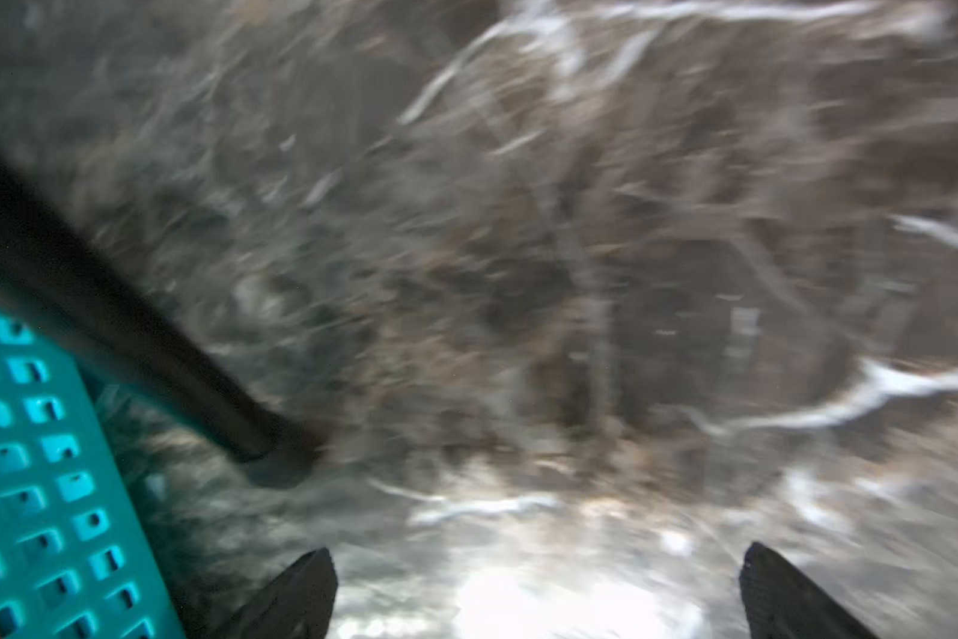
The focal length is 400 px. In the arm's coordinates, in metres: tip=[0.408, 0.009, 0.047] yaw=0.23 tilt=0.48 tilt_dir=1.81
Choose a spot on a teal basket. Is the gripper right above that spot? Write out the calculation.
Teal basket: pixel (70, 622)
Spot straight below the gripper: (535, 512)
Error right in the picture ~ -0.117 m
Error up in the picture ~ -0.016 m
Picture right, in the arm's axes = (cos(yaw), sin(yaw)) = (cos(0.23), sin(0.23)) = (0.974, 0.228)
Picture up, in the arm's axes = (-sin(yaw), cos(yaw)) = (-0.228, 0.974)
Move = error right * picture right + error up * picture up = -0.117 * (0.974, 0.228) + (-0.016) * (-0.228, 0.974) = (-0.110, -0.042) m
New position = tip + move = (0.408, 0.009) + (-0.110, -0.042) = (0.298, -0.033) m
Distance to move = sqrt((-0.110)**2 + (-0.042)**2) = 0.118 m
Lined up (within 0.02 m)? 0.118 >= 0.02, so no
